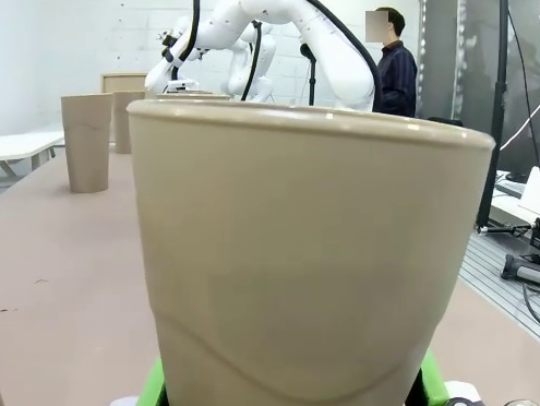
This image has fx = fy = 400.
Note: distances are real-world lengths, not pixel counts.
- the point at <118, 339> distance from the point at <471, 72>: 150 in.
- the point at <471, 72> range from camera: 127 in.
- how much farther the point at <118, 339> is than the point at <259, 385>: 7 in.
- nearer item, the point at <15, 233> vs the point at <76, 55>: The point at <15, 233>.
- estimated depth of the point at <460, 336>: 11 in.
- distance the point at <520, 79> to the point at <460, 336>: 130 in.
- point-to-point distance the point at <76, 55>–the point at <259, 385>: 149 in.
